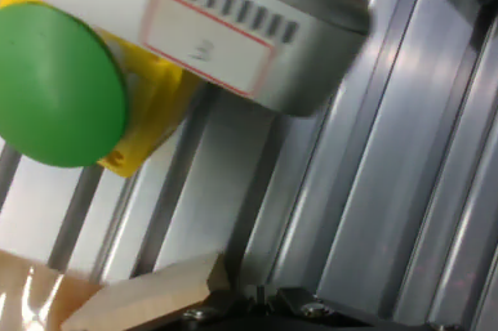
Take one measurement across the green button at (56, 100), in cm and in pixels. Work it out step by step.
True size ≈ 5.8 cm
Edge pixels: (4, 7), (91, 163)
Size in pixels = √((91 - 4)² + (163 - 7)²) = 179 px
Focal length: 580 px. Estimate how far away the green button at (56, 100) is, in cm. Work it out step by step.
Depth = focal length × true size / size in pixels = 580 × 5.8 / 179 = 18.8 cm
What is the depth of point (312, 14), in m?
0.104
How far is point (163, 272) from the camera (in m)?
0.274
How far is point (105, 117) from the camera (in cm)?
19.6
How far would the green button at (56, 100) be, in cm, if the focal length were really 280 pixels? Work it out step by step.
Depth = focal length × true size / size in pixels = 280 × 5.8 / 179 = 9.1 cm
